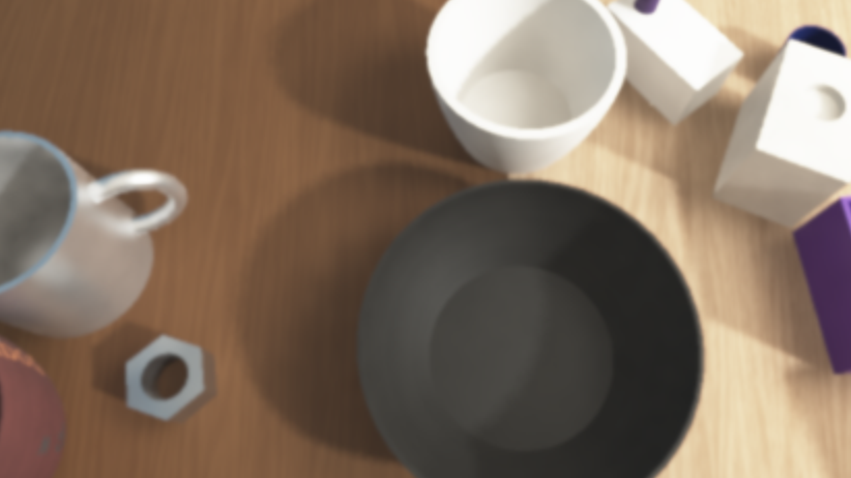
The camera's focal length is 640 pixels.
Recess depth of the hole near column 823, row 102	0.7 centimeters
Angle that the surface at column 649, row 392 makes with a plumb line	36°
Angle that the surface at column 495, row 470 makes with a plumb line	39°
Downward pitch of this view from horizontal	70°
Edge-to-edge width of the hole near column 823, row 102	2.5 centimeters
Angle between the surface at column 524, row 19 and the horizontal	79°
